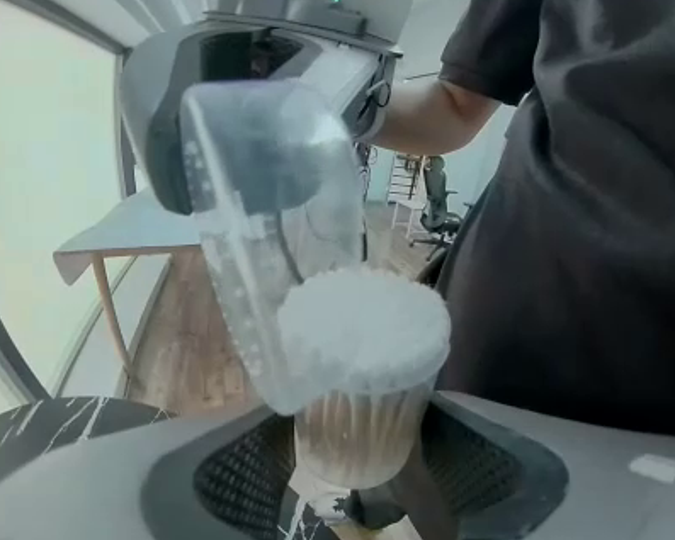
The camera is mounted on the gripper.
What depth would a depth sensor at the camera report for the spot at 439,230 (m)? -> 2.71
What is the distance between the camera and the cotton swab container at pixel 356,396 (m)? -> 0.06
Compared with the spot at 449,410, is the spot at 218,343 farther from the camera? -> yes
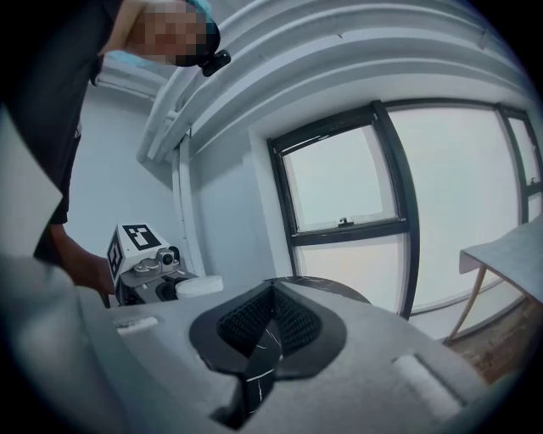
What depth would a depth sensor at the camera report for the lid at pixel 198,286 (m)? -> 0.11
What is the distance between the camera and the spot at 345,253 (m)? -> 0.90
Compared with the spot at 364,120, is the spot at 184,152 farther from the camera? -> yes
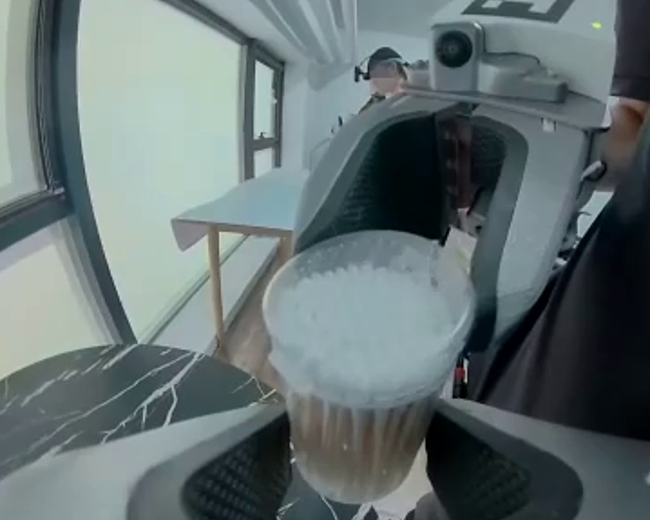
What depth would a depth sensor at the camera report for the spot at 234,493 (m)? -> 0.07
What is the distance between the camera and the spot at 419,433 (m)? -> 0.09
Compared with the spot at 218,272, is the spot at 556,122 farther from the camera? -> no
